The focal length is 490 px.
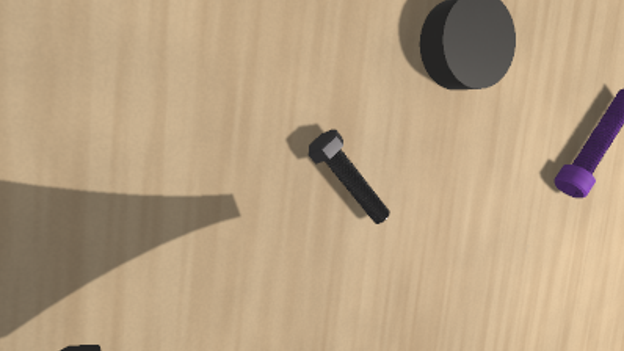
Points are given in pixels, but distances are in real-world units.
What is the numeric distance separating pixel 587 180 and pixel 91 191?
6.16 inches

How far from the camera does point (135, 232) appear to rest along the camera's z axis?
0.122 metres

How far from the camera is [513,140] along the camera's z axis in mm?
167

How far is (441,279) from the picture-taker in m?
0.162

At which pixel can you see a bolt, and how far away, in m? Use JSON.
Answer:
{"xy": [347, 173], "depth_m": 0.135}

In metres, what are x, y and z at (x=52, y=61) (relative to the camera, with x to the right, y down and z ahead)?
(-0.056, -0.025, 0.111)

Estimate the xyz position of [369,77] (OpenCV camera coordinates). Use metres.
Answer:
(0.017, -0.028, 0.142)

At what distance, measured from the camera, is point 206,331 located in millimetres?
132

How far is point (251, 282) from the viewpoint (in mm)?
135

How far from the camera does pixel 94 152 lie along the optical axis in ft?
0.382

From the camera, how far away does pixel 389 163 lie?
0.486 feet

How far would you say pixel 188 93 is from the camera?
0.123 meters

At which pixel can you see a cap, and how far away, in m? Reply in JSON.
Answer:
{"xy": [468, 41], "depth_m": 0.140}
